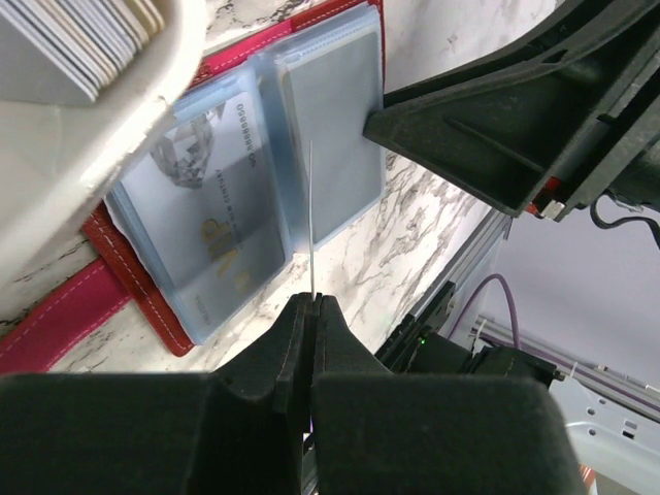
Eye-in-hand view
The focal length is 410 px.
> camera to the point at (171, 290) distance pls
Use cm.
14.6 centimeters
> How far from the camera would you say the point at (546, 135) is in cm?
17.4 centimeters
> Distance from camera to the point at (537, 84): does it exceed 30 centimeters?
no
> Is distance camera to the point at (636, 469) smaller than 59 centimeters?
yes
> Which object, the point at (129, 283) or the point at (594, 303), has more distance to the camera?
the point at (594, 303)
